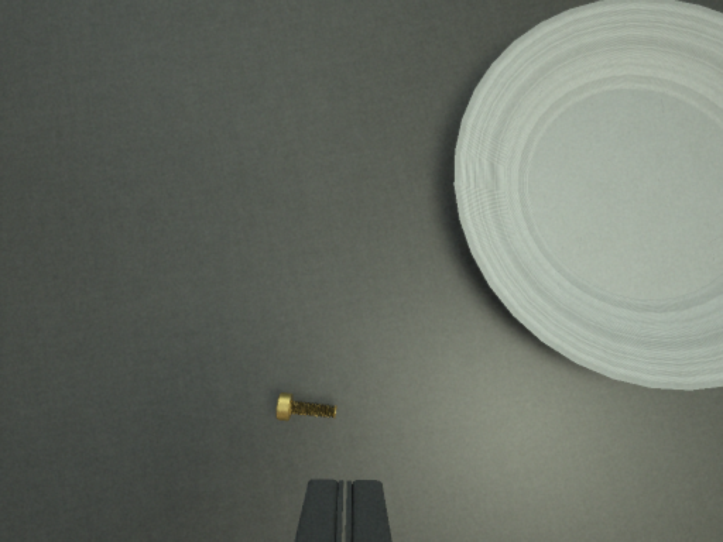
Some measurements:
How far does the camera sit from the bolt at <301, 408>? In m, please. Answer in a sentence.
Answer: The range from the camera to the bolt at <301, 408> is 0.253 m.
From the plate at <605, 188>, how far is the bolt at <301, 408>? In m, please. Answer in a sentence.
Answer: The distance of the plate at <605, 188> from the bolt at <301, 408> is about 0.226 m.
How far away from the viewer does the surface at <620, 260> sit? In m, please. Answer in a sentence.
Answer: From the lens, the surface at <620, 260> is about 0.272 m away.
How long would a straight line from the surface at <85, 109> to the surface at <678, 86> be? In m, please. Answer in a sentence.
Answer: The Euclidean distance from the surface at <85, 109> to the surface at <678, 86> measures 0.382 m.
